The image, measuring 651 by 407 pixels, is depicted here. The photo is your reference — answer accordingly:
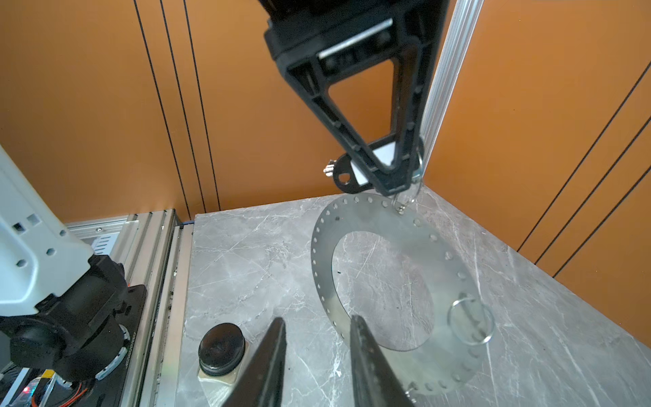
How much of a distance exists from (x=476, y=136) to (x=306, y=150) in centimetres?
44.6

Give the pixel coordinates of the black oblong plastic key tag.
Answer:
(347, 174)

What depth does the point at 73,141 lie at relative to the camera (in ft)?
1.401

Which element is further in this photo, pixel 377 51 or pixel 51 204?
pixel 51 204

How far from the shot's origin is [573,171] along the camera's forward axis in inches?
17.20

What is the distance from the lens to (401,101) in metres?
0.105

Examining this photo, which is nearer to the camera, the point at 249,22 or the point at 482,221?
the point at 249,22

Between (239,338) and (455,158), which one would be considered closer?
(239,338)

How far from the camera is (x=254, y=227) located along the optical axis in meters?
0.528

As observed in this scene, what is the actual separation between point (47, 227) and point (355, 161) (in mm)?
277

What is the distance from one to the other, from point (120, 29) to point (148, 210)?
34.0 cm

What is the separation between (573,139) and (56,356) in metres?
0.805

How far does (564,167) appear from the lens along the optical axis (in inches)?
17.55

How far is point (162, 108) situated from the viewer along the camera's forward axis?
0.450 metres

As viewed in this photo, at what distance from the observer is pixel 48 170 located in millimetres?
435

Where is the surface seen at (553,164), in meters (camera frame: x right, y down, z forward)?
(0.477, -0.061, 0.460)

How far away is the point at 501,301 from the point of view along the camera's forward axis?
0.424 meters

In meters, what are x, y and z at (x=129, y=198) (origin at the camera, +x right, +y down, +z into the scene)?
(-0.421, 0.003, 0.510)
